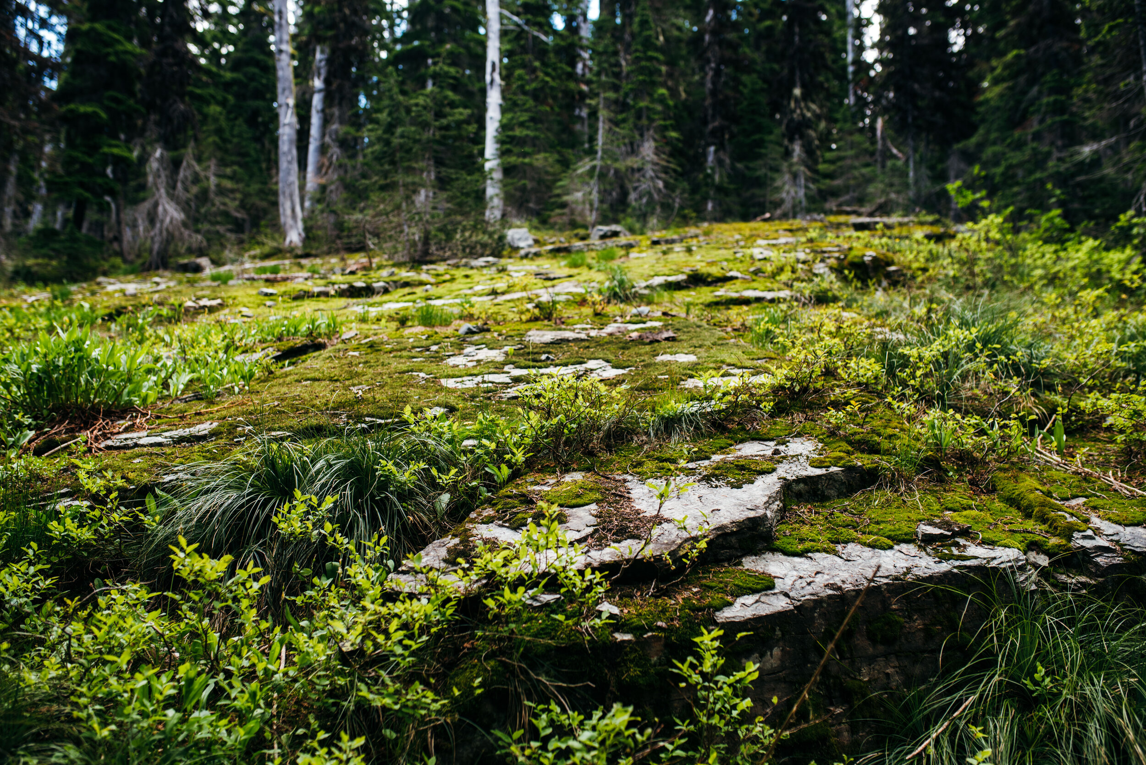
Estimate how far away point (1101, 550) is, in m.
1.956
